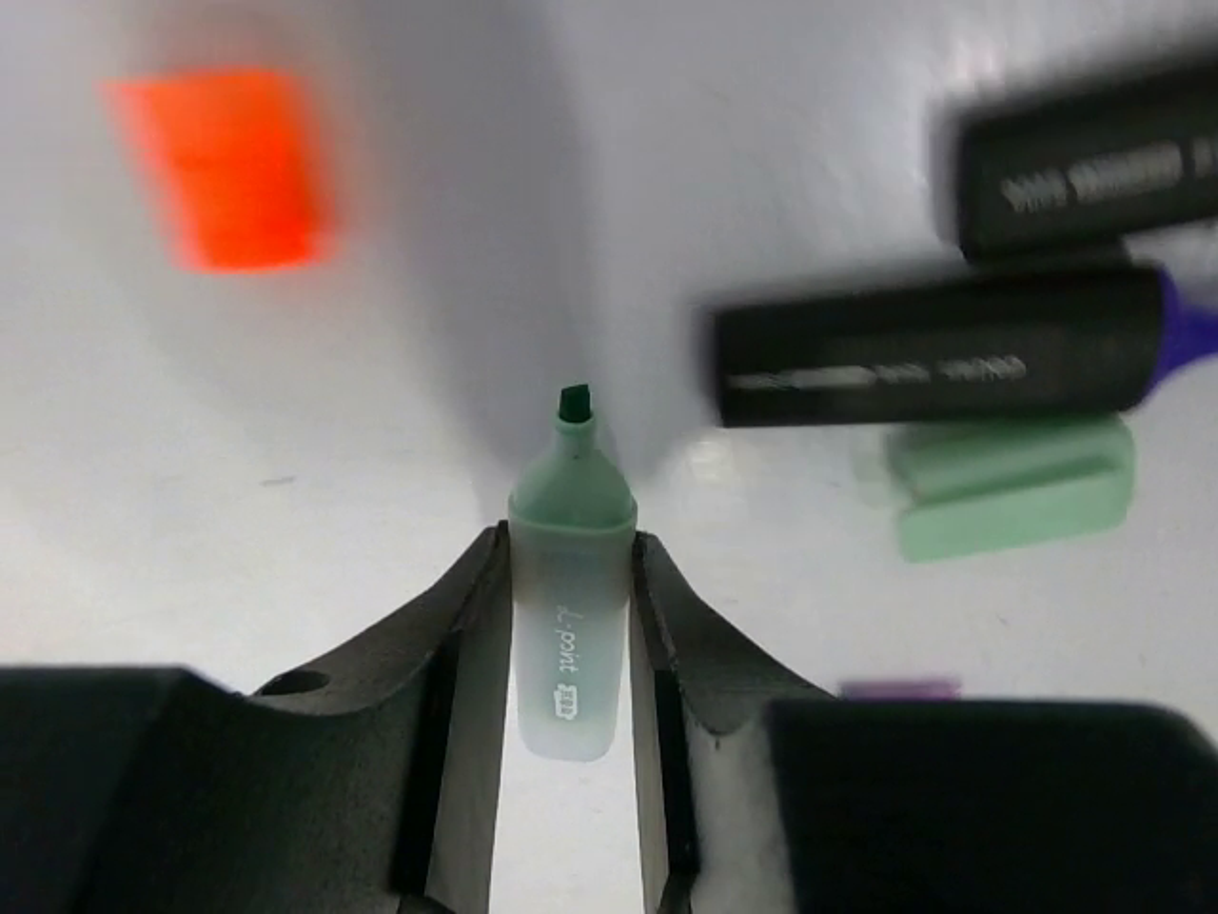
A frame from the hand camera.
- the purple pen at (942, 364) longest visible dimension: 0.07 metres
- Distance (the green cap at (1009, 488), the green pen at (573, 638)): 0.09 metres
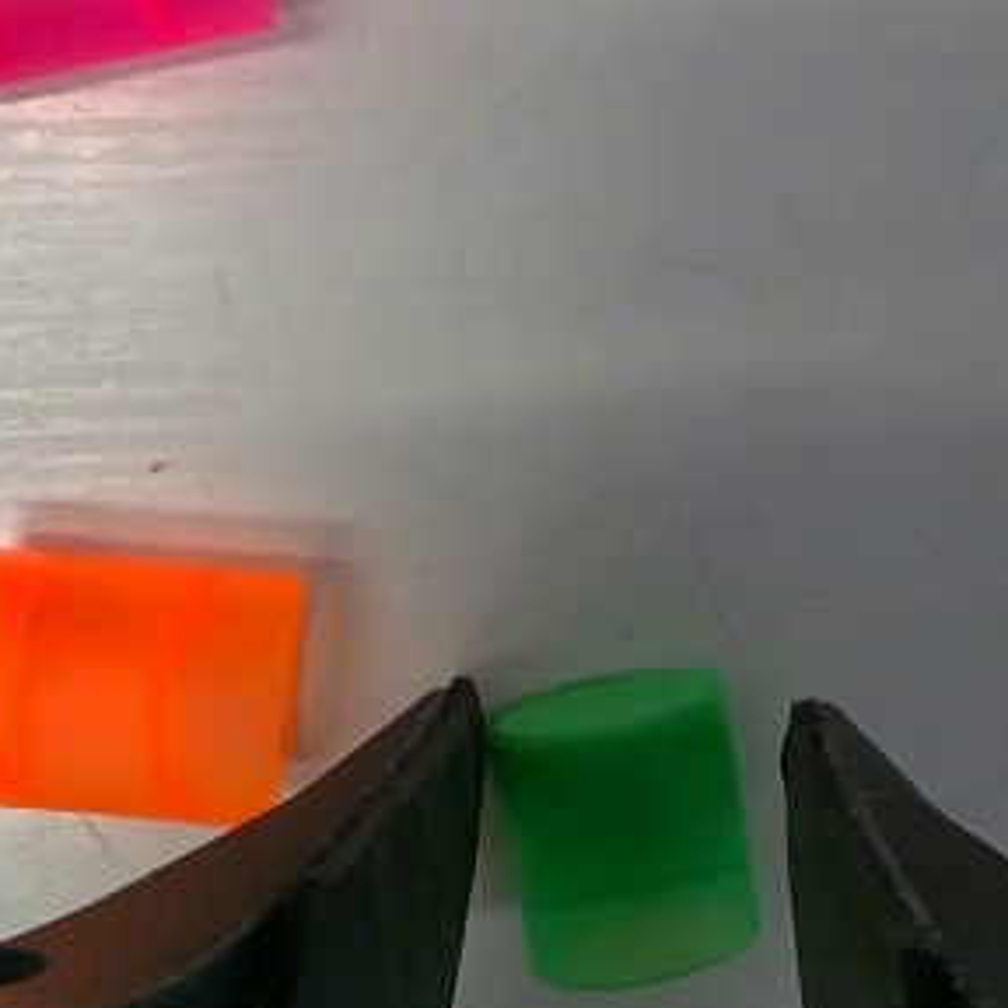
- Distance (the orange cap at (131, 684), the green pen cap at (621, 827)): 0.05 metres
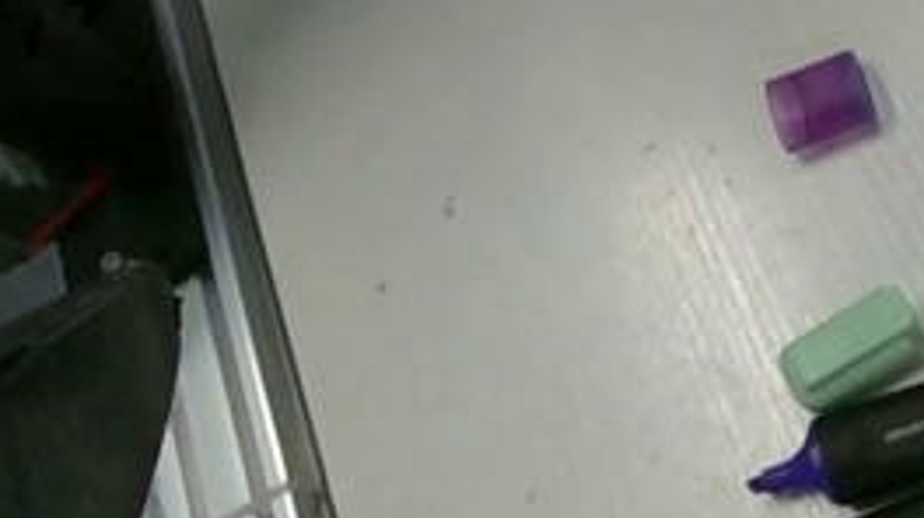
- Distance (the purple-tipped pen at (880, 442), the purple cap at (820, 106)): 0.11 metres
